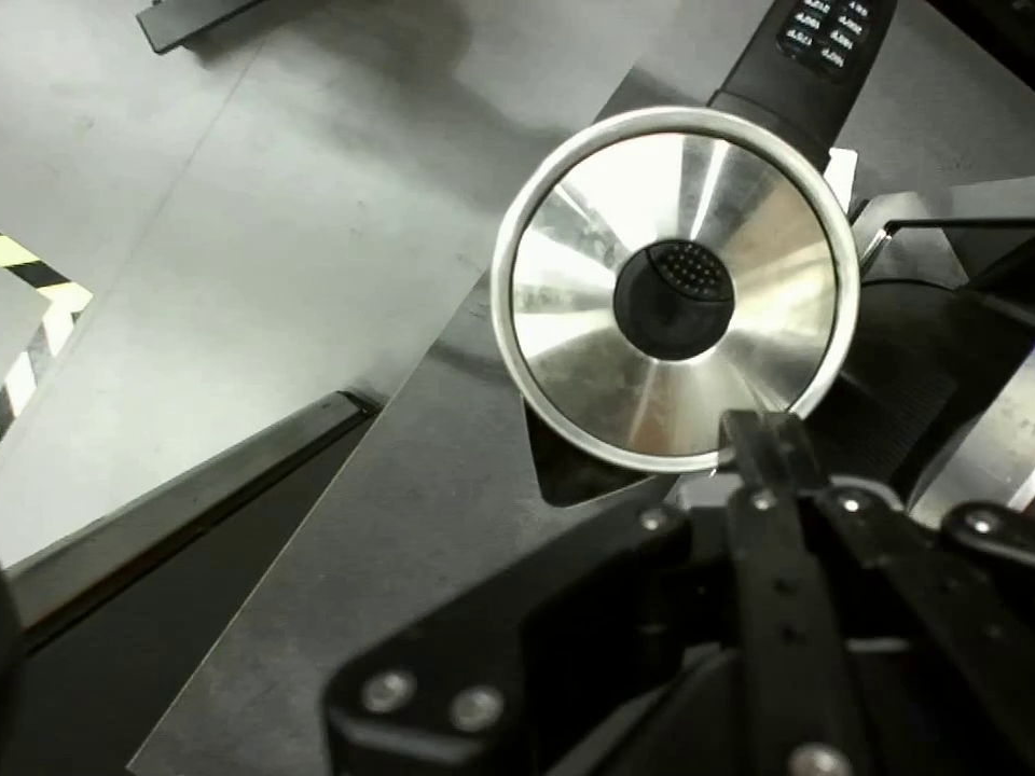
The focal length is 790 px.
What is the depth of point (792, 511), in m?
0.125
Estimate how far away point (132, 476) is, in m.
1.453
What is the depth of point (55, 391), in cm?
142.9
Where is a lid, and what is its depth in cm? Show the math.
Location: (674, 271)
Opposite edges: (513, 376), (832, 193)
Apparent size = √((832 - 513)² + (376 - 193)²) = 368 px
Physical size ≈ 11.6 cm
Depth = focal length · physical size / apparent size = 790 · 11.6 / 368 = 24.9 cm
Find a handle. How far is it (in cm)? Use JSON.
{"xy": [799, 73], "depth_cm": 24.7}
